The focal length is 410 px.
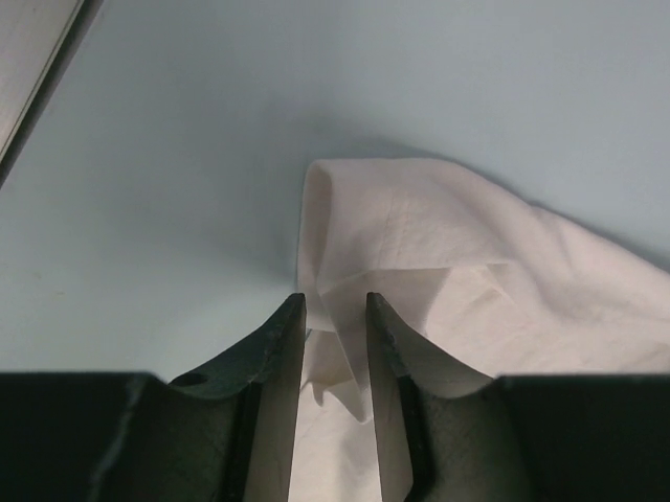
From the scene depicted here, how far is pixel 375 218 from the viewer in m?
0.157

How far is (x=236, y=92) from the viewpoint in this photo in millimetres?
124

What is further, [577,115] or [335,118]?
[577,115]

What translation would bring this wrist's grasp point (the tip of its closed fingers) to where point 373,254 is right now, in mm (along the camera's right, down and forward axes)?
(15, -16, 14)

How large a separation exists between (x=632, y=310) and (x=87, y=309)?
0.304 m

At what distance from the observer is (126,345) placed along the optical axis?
6.18 inches

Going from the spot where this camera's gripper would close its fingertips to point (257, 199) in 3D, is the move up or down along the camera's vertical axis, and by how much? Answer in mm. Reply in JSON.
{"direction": "up", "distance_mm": 36}

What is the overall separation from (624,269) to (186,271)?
0.236 metres

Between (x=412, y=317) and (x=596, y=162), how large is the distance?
112 mm

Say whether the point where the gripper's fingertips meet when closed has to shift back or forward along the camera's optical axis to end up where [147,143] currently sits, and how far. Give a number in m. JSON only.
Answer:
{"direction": "back", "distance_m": 0.026}

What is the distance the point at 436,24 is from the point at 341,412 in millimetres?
183

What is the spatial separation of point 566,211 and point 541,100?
6.4 cm

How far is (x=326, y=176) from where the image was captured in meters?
0.145

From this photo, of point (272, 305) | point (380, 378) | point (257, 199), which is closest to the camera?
point (380, 378)

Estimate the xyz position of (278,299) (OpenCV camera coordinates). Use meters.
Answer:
(-0.025, 0.021, 0.169)

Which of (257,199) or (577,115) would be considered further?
(577,115)

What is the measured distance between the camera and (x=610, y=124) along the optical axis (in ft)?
0.590

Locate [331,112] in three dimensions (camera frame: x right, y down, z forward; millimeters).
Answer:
(-3, -46, 137)

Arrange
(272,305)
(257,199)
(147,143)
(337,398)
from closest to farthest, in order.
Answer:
(147,143)
(257,199)
(272,305)
(337,398)

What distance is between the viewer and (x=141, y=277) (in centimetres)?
14.4

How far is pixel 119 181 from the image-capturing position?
0.413 feet

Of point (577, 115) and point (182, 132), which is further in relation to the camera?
point (577, 115)

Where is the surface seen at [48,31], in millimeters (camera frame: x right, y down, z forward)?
(-75, -56, 103)

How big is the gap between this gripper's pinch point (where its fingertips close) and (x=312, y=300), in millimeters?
23

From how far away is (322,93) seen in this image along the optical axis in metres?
0.133

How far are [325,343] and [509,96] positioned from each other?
0.128 m

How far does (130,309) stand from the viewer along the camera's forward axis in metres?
0.149
